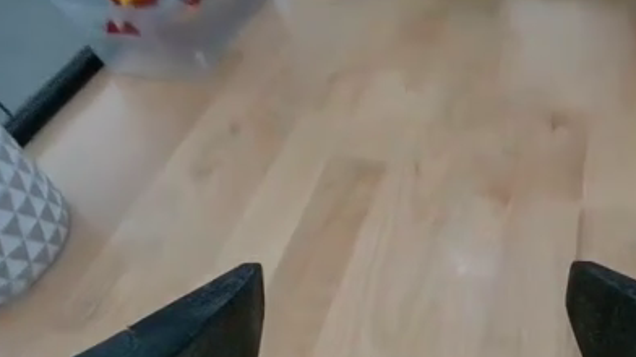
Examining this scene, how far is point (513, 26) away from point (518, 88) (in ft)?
0.297

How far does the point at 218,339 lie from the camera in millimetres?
83

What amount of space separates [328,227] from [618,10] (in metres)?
0.344

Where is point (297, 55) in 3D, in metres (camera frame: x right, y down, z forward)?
(-0.018, -0.120, 0.527)

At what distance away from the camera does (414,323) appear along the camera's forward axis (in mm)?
305

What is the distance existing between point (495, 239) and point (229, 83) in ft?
0.995

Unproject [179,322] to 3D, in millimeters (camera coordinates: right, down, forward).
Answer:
(-20, 21, 80)

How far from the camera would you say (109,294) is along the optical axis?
0.375m

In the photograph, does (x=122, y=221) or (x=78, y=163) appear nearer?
(x=122, y=221)

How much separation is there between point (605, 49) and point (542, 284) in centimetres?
24.8

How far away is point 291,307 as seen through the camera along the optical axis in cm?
33.2

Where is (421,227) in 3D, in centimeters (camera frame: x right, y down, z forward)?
(7.0, 3.4, 35.2)

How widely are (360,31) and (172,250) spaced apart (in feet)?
0.941

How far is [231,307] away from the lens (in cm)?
8.8

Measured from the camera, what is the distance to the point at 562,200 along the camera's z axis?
1.111 ft

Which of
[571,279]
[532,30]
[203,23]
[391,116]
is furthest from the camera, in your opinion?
[203,23]

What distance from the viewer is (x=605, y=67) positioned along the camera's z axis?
41.8 cm

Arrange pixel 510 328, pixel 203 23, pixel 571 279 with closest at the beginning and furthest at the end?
pixel 571 279, pixel 510 328, pixel 203 23

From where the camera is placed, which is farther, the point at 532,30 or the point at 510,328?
the point at 532,30

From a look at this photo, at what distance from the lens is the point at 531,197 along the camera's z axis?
13.65 inches

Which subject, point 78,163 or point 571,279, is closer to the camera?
point 571,279

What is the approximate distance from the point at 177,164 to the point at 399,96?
19.6 cm

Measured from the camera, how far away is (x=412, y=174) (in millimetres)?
386
